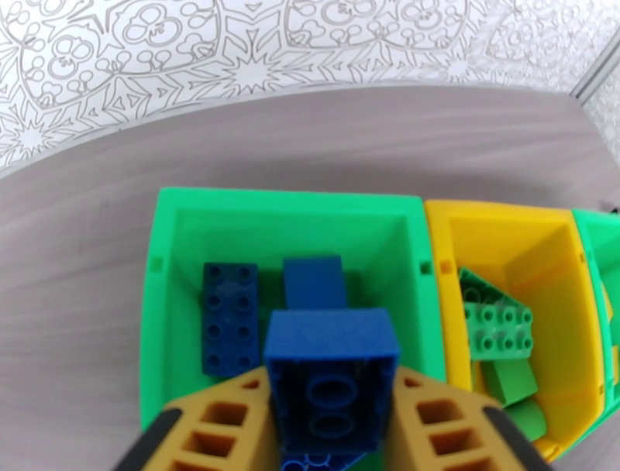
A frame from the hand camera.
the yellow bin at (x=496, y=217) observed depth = 15 cm.
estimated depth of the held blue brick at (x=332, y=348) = 7 cm.
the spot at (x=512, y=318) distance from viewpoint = 16 cm.
